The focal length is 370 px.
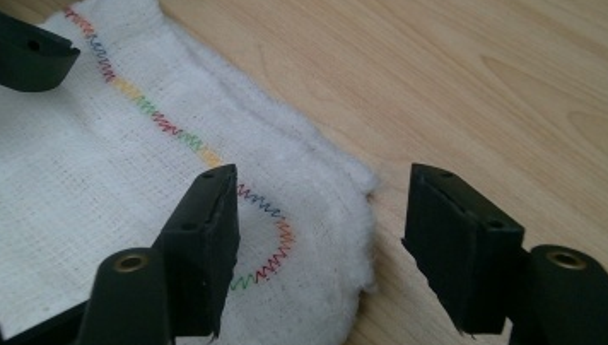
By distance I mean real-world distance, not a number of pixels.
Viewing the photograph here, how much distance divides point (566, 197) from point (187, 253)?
0.13 meters

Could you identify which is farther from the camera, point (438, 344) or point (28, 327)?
point (438, 344)

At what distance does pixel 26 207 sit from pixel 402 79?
139 millimetres

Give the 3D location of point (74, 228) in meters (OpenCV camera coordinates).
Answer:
(-0.059, 0.014, 0.094)

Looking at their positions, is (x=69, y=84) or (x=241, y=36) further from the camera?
(x=241, y=36)

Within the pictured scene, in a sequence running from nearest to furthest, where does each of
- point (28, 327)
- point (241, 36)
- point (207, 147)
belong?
point (28, 327), point (207, 147), point (241, 36)

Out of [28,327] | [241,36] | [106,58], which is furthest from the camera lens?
[241,36]

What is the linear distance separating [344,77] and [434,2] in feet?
0.20

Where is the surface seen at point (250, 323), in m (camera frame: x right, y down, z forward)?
(-0.012, 0.034, 0.084)

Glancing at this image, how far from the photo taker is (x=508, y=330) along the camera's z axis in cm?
10.6

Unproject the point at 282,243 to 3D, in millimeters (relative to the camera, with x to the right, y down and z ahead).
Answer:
(-5, 18, 93)

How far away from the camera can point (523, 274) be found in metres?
0.07

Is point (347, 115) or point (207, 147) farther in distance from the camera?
point (347, 115)

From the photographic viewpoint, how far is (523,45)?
16.1 cm

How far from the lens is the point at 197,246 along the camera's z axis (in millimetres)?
65

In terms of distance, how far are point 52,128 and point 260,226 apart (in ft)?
0.27

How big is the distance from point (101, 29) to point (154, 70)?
2.4 cm

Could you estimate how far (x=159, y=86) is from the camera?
13.1cm

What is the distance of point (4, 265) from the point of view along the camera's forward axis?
8.9cm

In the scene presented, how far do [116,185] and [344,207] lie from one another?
0.218ft

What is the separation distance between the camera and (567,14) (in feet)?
0.56

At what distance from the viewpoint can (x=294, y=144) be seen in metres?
0.11

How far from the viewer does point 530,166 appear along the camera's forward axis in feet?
0.45
